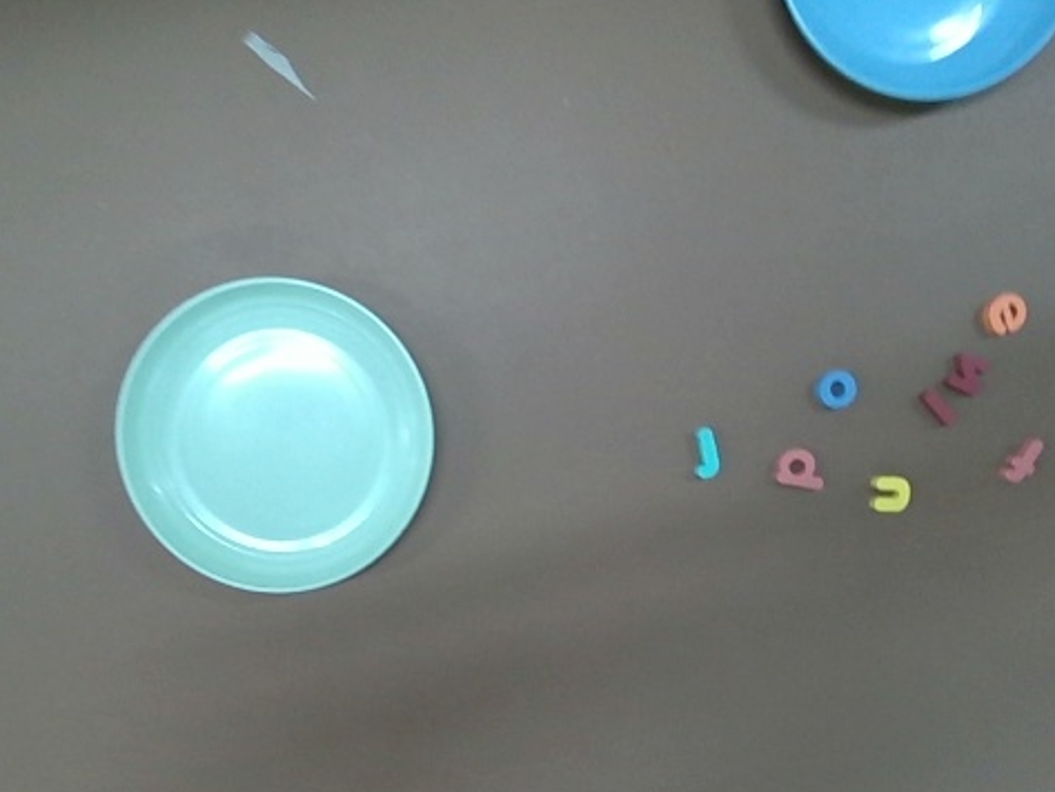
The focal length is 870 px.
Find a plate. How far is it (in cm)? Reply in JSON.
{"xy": [274, 439], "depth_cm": 56.0}
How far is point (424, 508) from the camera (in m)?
0.574
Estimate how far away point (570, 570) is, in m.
0.584
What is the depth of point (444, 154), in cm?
54.8
